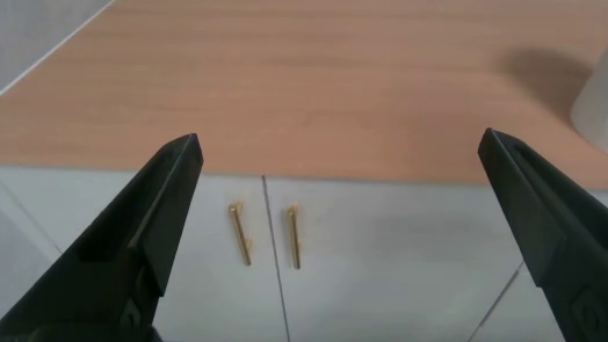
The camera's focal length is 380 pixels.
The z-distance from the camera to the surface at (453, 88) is 57.5 cm.
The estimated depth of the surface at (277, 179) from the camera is 48.0 cm.
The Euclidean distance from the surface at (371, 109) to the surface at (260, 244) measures 28.0 cm.
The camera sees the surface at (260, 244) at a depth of 62.0 cm.
